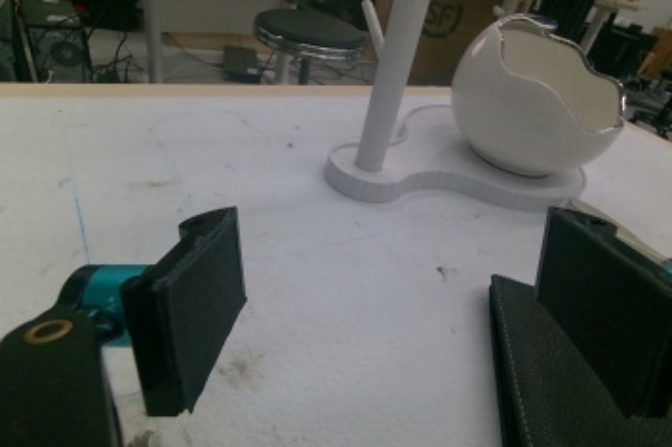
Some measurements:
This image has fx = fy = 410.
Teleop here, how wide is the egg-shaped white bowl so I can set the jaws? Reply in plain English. Around 12.3 cm across.
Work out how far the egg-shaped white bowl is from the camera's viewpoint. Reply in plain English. The egg-shaped white bowl sits about 27.8 cm away.
